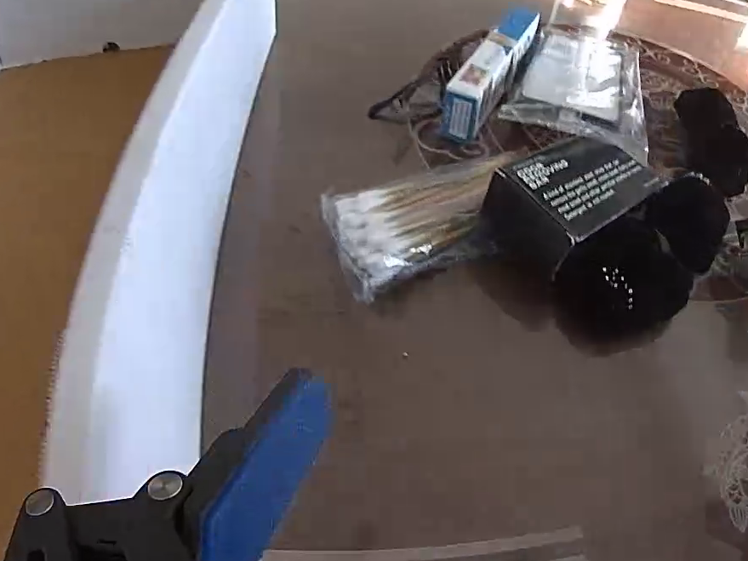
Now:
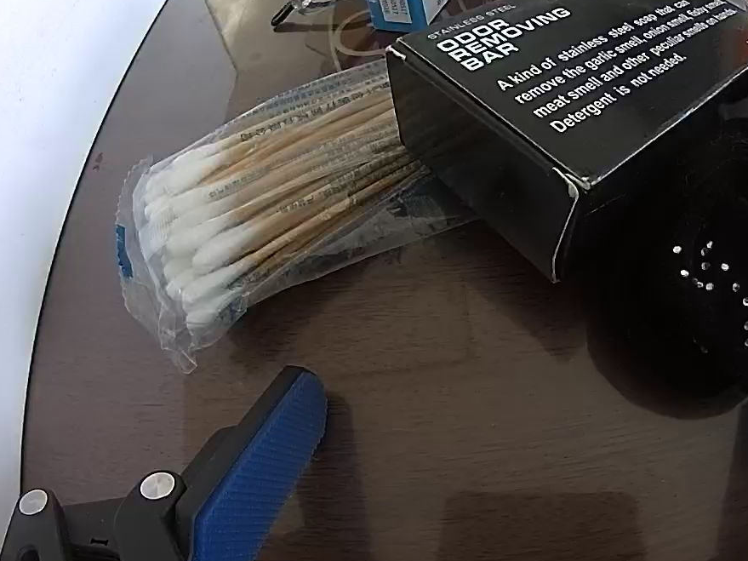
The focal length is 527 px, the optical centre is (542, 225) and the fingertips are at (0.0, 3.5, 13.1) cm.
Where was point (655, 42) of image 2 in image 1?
[603, 183]
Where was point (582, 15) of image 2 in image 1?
[573, 165]
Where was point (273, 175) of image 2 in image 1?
[418, 214]
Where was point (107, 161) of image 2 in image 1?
[256, 176]
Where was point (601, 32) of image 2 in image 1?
[581, 175]
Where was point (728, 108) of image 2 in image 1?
[631, 214]
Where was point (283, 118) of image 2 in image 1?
[416, 185]
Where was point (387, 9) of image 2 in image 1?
[453, 127]
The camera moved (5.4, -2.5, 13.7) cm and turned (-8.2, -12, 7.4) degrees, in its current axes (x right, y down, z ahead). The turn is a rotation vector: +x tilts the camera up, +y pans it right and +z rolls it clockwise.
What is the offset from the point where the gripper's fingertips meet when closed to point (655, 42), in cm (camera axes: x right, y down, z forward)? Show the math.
In image 1: (603, 183)
Lens distortion: too large to triangulate
Depth by eye ≈ 11.1 cm
Right of the camera ≈ 2.5 cm
Down from the camera ≈ -4.1 cm
From the fingertips = (right, down, depth) − fingertips = (2.5, -4.1, 11.1) − (0.0, 3.5, 13.1) = (2.5, -7.6, -2.0) cm
Between the fingers? no
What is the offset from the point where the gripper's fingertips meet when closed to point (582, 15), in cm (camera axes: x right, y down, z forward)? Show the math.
In image 1: (573, 165)
Lens distortion: small
With the camera's turn undone = (573, 165) rotated by (8.2, 12, -7.4) degrees = (675, 72)
Parallax in x = 675 − 582 = 93 px
Pixels from centre = 675 − 542 = 133 px
Depth = (focal length × move right − pixels from centre × move ahead) ÷ parallax = (527 × 5.4 − 133 × 13.7) ÷ 93 = (2845.8 − 1822.1) ÷ 93 = 1023.7 ÷ 93 = 11.0 cm
Right of the camera ≈ 0.9 cm
Down from the camera ≈ -4.7 cm
From the fingertips = (right, down, depth) − fingertips = (0.9, -4.7, 11.0) − (0.0, 3.5, 13.1) = (0.9, -8.2, -2.1) cm
Between the fingers? no
